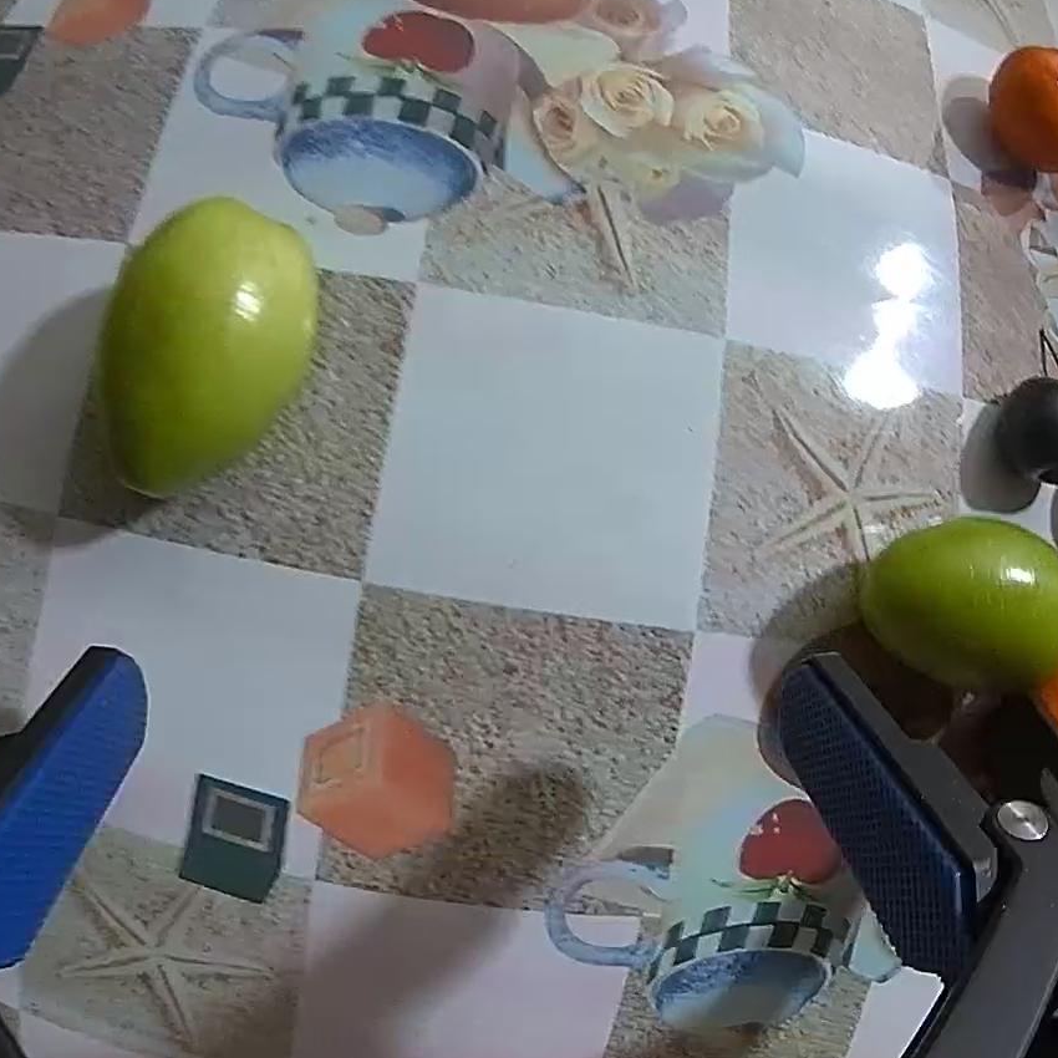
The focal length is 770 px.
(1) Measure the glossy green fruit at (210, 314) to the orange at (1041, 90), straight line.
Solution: ~21.3 centimetres
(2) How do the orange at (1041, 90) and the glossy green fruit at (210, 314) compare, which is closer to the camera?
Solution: the glossy green fruit
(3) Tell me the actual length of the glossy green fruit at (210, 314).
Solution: ~5.3 centimetres
